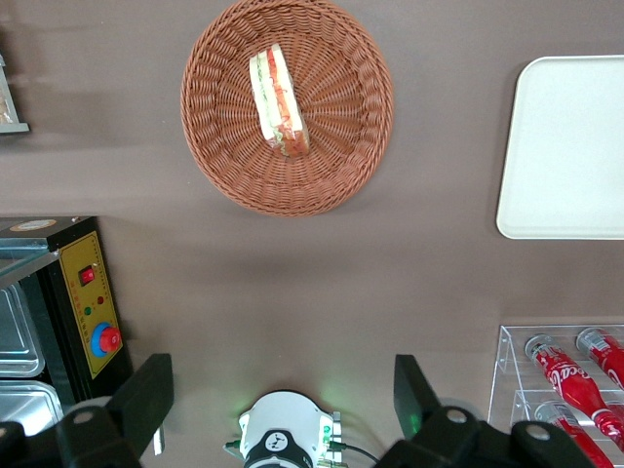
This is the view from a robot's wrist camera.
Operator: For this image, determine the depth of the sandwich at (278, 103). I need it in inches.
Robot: Approximately 18.4 inches.
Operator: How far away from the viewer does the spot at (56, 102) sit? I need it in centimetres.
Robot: Looks like 58.4 centimetres.
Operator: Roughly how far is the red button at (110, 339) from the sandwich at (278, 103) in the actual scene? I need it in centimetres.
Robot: Around 49.9 centimetres, point to point.
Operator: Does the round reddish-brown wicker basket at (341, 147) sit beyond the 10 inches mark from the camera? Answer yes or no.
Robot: yes
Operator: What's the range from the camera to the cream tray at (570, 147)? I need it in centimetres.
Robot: The camera is 55.9 centimetres from the cream tray at (570, 147).
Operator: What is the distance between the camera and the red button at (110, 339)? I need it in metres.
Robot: It's roughly 0.655 metres from the lens.
